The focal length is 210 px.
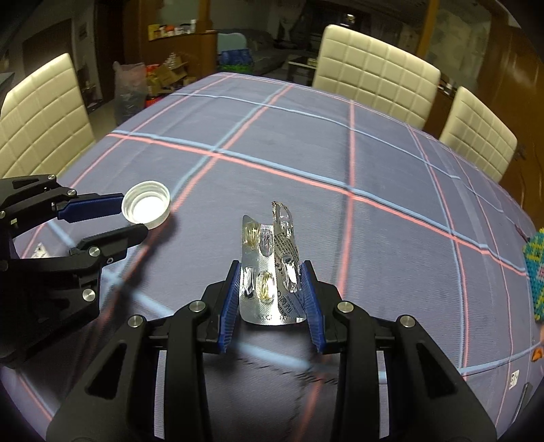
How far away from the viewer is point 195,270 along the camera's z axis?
13.9cm

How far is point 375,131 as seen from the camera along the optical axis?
32.8 cm

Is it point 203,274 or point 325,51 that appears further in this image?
point 325,51

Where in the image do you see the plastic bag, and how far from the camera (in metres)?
[128,88], 1.407 metres

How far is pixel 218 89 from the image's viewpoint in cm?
36.8

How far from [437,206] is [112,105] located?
11.752ft

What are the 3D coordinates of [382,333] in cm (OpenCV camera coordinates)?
(4.2, 4.4, 6.3)

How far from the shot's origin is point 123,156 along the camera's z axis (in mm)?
210

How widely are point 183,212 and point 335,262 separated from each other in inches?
5.21

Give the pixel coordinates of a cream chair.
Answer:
(37, 112)

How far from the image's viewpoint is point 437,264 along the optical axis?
0.538ft

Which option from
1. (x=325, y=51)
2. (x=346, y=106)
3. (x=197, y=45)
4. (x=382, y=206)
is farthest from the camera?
(x=197, y=45)

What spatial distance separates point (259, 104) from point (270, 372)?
1.209 feet

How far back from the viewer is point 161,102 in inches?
12.55

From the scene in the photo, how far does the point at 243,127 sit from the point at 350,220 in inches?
7.35

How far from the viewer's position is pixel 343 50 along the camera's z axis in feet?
1.473

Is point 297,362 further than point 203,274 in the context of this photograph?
No

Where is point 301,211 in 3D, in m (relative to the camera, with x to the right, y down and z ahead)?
(0.027, -0.006, 0.184)

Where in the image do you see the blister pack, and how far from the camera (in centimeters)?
[270, 268], 11.9 centimeters

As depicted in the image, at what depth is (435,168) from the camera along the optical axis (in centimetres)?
29.1
